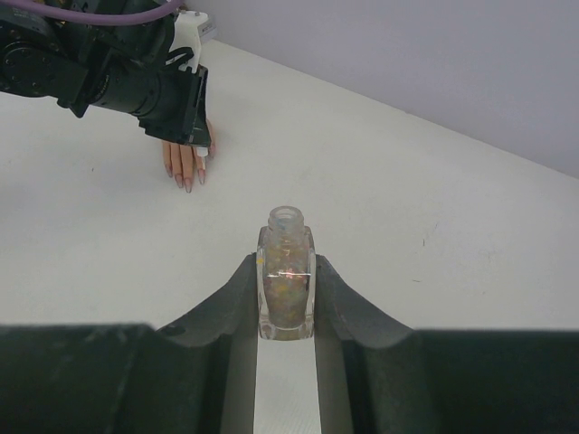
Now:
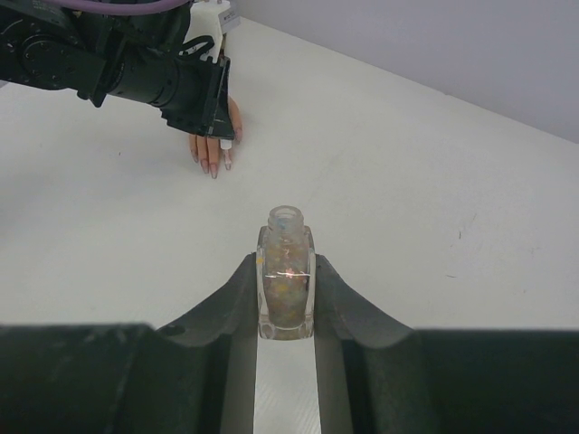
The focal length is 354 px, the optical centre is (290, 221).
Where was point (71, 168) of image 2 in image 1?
[42, 183]
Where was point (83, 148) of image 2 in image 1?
[55, 164]
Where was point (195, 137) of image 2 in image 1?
[170, 152]
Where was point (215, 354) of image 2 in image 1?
on the gripper
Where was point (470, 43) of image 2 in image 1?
[427, 67]
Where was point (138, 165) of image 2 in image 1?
[112, 180]
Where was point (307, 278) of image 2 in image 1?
moved
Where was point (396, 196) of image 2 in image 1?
[364, 207]
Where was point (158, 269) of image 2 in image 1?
[133, 282]
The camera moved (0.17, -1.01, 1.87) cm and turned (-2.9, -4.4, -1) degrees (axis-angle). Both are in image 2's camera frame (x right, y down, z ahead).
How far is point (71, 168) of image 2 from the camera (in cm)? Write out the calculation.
Match in image 1: (42, 183)
Lens distortion: small
With the camera's turn undone = (42, 183) rotated by (2.9, 4.4, 1) degrees = (80, 163)
Parallax in x = 80 − 71 = 9 px, too small to triangulate
Estimated depth ≈ 54.1 cm
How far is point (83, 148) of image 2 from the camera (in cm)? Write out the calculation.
Match in image 1: (55, 164)
Lens distortion: small
With the camera's turn undone = (55, 164) rotated by (2.9, 4.4, 1) degrees = (91, 145)
Parallax in x = 91 − 83 = 8 px, too small to triangulate
Estimated depth ≈ 56.3 cm
